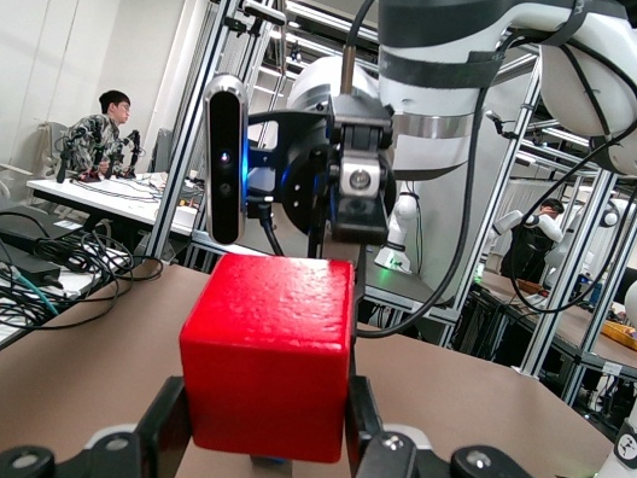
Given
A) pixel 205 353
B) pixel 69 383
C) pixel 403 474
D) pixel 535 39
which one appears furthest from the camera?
pixel 69 383

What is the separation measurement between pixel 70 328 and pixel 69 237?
41.4cm

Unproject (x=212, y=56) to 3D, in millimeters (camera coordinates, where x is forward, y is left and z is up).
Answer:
(1220, 283, 490)

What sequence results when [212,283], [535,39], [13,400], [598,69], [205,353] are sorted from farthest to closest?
[13,400]
[598,69]
[535,39]
[212,283]
[205,353]

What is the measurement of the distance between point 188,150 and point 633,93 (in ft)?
3.722

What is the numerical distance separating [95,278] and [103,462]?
1.066 meters

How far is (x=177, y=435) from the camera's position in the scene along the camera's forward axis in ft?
0.467

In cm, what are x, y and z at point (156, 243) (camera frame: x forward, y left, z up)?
(135.6, 47.9, -1.2)

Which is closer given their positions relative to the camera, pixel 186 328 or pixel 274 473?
pixel 186 328

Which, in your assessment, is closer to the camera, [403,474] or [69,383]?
[403,474]

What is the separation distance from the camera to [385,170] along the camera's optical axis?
0.876 ft

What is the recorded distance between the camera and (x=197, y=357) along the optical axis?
0.138 meters

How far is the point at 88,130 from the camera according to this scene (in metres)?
2.180

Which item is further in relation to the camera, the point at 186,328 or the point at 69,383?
the point at 69,383

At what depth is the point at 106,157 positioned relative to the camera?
2.477 meters

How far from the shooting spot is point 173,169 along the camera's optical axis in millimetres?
1351

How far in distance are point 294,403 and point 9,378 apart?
0.615 metres

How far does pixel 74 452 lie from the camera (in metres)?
0.512

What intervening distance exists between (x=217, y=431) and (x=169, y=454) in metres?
0.021

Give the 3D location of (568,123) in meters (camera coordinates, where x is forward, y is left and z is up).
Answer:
(0.487, -0.257, 0.119)

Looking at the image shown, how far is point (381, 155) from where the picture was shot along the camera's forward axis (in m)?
0.276

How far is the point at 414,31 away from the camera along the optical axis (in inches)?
13.35

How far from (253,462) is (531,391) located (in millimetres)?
988
